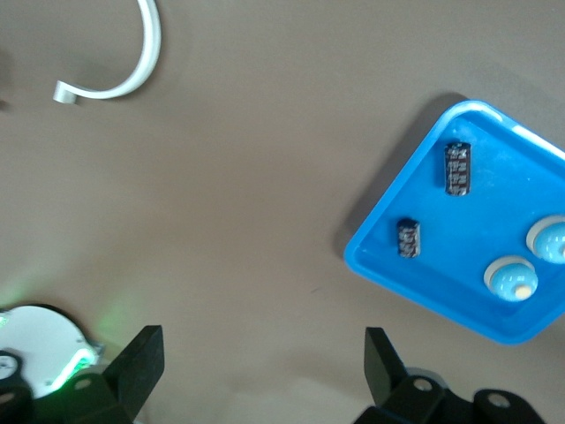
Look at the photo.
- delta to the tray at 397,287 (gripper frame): 17.1 cm to the right; 7.0 cm down; 32.3 cm forward
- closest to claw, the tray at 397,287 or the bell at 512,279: tray
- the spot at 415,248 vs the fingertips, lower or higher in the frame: higher
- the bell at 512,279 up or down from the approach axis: down
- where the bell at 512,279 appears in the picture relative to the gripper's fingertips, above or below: above
